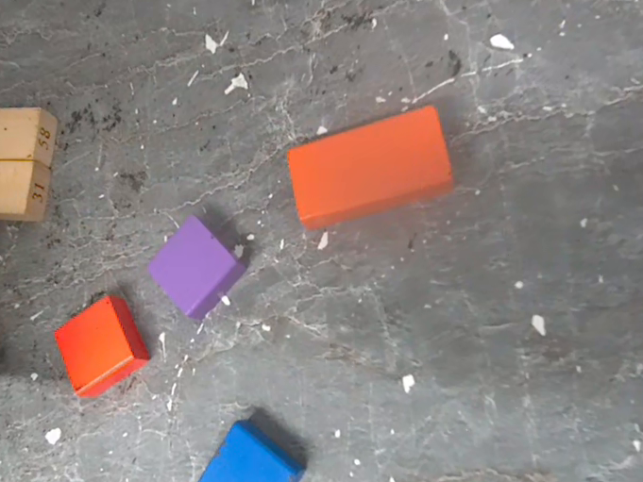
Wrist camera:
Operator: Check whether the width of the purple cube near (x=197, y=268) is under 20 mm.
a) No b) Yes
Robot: a) No
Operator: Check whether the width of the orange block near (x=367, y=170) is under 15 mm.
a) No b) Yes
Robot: a) No
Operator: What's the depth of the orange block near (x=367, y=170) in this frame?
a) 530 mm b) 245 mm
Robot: b) 245 mm
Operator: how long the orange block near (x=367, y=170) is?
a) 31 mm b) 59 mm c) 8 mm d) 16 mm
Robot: b) 59 mm
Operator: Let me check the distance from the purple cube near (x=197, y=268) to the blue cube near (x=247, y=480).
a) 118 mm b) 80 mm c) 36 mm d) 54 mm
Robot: b) 80 mm
